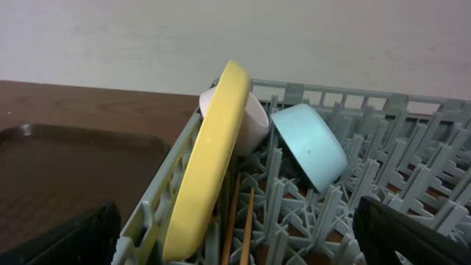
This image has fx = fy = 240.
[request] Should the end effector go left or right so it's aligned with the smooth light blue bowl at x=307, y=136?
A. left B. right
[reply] B. right
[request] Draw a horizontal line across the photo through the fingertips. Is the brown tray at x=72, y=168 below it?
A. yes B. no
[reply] B. no
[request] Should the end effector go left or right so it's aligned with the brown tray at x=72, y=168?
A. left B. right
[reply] A. left
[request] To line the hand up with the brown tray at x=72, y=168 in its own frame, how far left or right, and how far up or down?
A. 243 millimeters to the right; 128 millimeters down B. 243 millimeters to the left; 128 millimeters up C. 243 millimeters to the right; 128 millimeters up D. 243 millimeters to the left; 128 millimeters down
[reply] D. 243 millimeters to the left; 128 millimeters down
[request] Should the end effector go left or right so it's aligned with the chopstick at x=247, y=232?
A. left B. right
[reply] B. right
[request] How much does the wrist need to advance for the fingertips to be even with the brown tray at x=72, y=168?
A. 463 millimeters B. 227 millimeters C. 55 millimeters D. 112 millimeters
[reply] B. 227 millimeters
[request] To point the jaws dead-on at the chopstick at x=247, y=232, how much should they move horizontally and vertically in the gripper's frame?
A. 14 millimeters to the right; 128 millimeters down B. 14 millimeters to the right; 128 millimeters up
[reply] A. 14 millimeters to the right; 128 millimeters down
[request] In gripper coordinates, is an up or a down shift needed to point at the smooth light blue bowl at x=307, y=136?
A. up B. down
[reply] B. down
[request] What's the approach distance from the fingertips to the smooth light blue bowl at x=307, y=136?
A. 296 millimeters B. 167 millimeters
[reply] B. 167 millimeters
